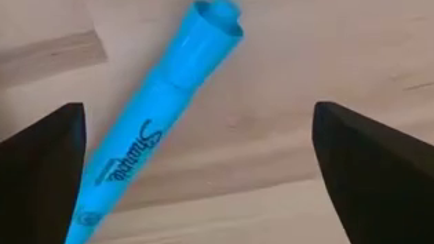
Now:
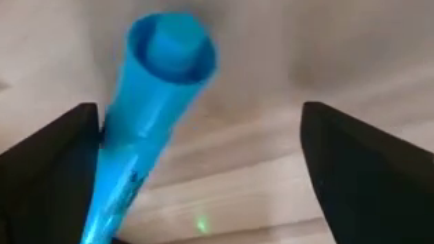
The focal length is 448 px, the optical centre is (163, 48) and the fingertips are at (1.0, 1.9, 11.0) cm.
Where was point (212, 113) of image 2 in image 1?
[238, 125]
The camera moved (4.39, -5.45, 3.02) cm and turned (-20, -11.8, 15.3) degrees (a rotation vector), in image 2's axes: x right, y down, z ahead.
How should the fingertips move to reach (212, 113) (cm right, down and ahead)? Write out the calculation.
Same point in image 1: (238, 125)
Lens distortion: small
With the camera's turn undone = (238, 125) rotated by (20, 11.8, -15.3) degrees = (336, -69)
Disparity in y = -69 − 113 = -182 px
Pixels from centre = -69 − 48 = -117 px
Depth = (focal length × move down − pixels from centre × move ahead) ÷ disparity = (448 × (-5.45) − (-117) × 3.02) ÷ (-182) = (-2441.6 − (-353.34)) ÷ (-182) = -2088.26 ÷ (-182) = 11.5 cm
Right of the camera = (x − centre x) × depth ÷ focal length = (212 − 163) × 11.5 ÷ 448 = 1.3 cm
Down from the camera = (y − centre y) × depth ÷ focal length = (113 − 48) × 11.5 ÷ 448 = 1.7 cm
Offset = (right, down, depth) − fingertips = (1.3, 1.7, 11.5) − (1.0, 1.9, 11.0) = (0.3, -0.2, 0.5) cm
Would closing now pinch that exact spot? maybe
